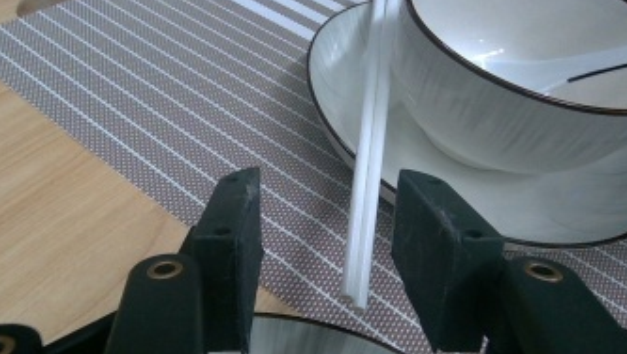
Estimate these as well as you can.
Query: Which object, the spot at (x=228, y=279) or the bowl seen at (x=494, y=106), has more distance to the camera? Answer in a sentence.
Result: That would be the bowl seen at (x=494, y=106).
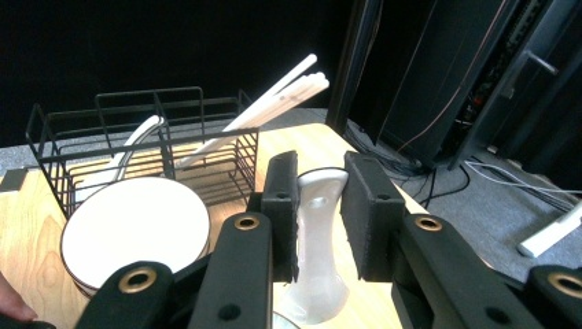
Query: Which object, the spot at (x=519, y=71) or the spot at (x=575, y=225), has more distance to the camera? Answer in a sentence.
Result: That would be the spot at (x=575, y=225).
